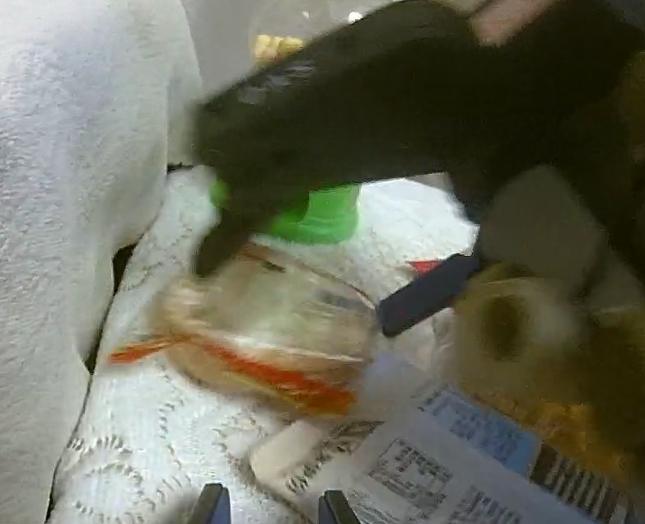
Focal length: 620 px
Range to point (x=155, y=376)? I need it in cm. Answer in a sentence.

The distance from the camera to point (x=155, y=376) comes out to 20.3 cm.

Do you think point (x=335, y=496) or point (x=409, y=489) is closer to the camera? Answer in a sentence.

Measured from the camera, the closer of point (x=335, y=496) and point (x=409, y=489) is point (x=335, y=496).

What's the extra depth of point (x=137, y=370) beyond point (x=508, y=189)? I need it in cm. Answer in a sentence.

The distance from the camera to point (x=137, y=370) exceeds that to point (x=508, y=189) by 5.3 cm.

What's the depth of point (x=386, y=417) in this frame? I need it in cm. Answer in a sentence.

Point (x=386, y=417) is at a depth of 20.5 cm.

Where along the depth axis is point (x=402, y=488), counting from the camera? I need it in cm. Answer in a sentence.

From the viewpoint of this photo, point (x=402, y=488) is 18.0 cm away.

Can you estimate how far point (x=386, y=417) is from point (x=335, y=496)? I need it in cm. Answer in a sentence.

Between point (x=335, y=496) and point (x=386, y=417), the distance is 7.7 cm.

